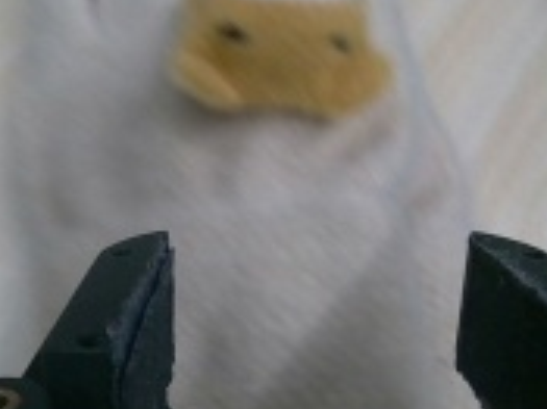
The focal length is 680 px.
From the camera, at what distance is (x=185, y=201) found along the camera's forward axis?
16.3cm

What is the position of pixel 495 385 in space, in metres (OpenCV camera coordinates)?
(0.030, 0.025, 0.092)

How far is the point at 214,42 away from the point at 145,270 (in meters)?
0.08

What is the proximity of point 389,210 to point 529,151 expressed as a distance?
5.8 cm

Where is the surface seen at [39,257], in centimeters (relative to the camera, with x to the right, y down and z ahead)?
(-5.7, 1.3, 16.2)

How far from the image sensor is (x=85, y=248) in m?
0.16

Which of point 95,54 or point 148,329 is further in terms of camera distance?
point 95,54

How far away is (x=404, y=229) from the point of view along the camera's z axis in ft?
0.56

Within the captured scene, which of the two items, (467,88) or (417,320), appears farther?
(467,88)

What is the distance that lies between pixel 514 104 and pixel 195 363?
125 mm

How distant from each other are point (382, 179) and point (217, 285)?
5.0cm

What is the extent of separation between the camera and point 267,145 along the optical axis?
0.17 meters

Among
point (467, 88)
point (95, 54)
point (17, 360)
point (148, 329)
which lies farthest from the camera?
point (467, 88)

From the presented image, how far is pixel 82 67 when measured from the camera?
18.3 cm

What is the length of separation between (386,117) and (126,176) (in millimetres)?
68

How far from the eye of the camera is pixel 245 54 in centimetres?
15.7

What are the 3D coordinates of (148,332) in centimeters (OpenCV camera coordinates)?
(-1.6, 1.7, 8.6)

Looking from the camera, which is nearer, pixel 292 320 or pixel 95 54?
pixel 292 320

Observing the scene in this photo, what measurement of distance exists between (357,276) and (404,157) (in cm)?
3.9

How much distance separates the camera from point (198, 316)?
0.492 feet

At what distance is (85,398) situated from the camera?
2.77 inches

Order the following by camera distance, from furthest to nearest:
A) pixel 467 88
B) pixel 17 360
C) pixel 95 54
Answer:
pixel 467 88 → pixel 95 54 → pixel 17 360

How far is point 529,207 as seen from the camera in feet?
0.62
